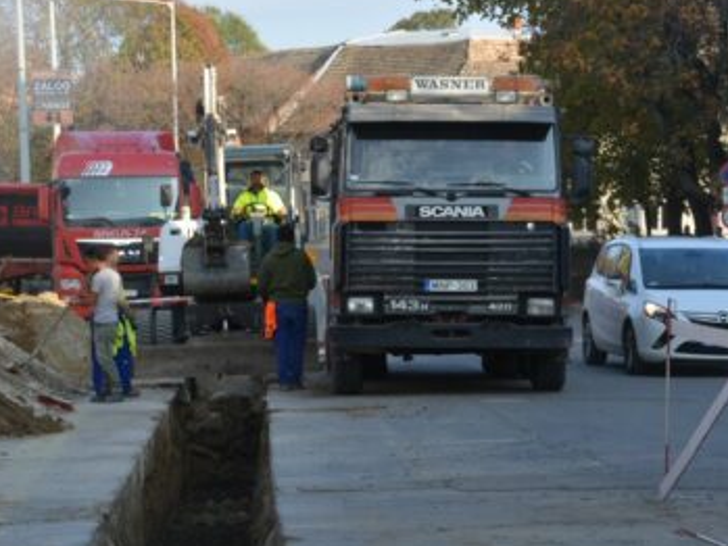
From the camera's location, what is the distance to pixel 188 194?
36.3 m

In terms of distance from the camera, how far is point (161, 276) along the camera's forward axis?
30.5 m

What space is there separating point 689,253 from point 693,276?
48 centimetres

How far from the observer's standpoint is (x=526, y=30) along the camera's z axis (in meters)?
53.5

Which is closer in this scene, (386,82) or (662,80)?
(386,82)

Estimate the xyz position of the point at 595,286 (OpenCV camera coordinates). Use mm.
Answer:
(3072, 180, 27820)

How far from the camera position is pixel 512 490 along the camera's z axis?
13.7 meters

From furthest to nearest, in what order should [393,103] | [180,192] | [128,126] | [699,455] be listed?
1. [128,126]
2. [180,192]
3. [393,103]
4. [699,455]

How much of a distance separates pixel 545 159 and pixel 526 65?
30.8 metres

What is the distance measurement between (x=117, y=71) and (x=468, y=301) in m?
57.6

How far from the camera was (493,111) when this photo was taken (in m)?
21.2

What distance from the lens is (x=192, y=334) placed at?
90.8 ft

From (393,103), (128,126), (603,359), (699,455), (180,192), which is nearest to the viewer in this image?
(699,455)

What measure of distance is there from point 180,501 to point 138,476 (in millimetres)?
4339

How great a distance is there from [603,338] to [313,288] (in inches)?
203

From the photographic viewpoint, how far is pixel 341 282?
21.2 m

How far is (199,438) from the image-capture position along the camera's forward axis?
74.5 feet

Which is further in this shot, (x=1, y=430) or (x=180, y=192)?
(x=180, y=192)

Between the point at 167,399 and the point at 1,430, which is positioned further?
the point at 167,399

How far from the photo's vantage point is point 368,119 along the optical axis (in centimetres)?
2111

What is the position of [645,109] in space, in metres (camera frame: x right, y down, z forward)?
(6.36, -3.70, 47.44)

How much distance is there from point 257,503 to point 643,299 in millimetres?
10382

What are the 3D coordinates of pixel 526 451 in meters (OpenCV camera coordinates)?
(1.26, 1.38, 16.26)
